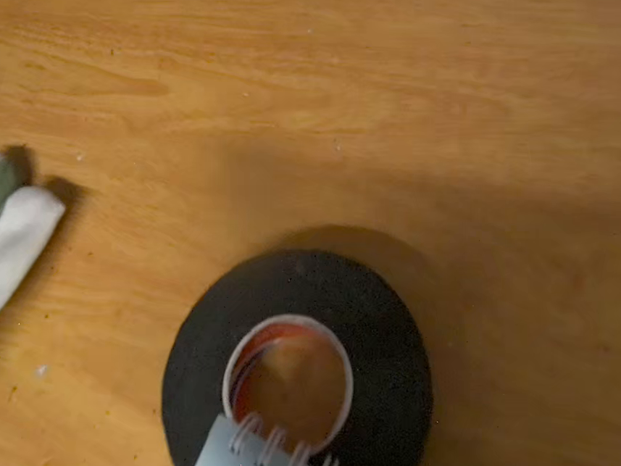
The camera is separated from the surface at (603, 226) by 17.1 cm.
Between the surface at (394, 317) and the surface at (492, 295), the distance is 3.9 cm.
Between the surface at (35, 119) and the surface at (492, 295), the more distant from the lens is the surface at (35, 119).
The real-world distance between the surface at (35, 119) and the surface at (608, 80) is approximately 24.9 cm.
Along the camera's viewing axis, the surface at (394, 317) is 14.9 cm out.
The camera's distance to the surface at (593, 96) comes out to 19.1 cm.
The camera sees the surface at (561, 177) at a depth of 18.1 cm.
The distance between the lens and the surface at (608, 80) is 19.4 cm.
